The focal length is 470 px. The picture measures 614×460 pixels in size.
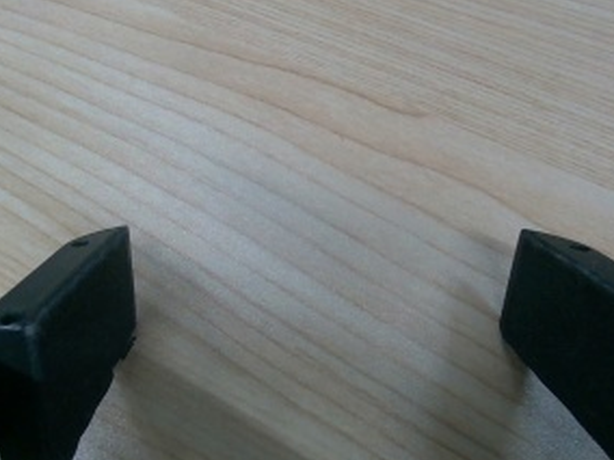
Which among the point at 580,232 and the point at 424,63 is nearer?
the point at 580,232

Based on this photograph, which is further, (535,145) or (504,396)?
(535,145)

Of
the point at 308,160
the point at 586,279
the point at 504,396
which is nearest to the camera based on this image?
the point at 586,279

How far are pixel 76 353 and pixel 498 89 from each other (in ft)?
0.41

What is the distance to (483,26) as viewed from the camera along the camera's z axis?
0.15m

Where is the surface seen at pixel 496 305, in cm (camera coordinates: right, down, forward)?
(4.1, 1.7, 10.5)

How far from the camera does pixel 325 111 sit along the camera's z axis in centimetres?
13.0

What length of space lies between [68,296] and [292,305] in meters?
0.05

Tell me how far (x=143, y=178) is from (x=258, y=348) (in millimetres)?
52

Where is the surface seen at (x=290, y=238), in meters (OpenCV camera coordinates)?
(-0.004, 0.002, 0.110)

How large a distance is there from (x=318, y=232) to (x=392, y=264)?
1.8 cm

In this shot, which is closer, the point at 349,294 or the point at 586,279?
the point at 586,279

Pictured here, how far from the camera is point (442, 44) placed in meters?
0.14

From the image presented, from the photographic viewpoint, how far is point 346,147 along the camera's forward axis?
0.406 feet

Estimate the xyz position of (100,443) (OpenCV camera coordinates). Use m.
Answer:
(-0.040, 0.041, 0.087)

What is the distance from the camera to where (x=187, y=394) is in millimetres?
92

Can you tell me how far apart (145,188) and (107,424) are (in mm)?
55

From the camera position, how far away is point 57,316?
6.0 centimetres

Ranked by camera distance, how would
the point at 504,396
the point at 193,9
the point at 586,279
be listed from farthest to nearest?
1. the point at 193,9
2. the point at 504,396
3. the point at 586,279

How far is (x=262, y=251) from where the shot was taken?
0.355 feet

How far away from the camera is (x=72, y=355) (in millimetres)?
63

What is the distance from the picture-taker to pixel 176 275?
0.341ft

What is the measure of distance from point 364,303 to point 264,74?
7.3 centimetres
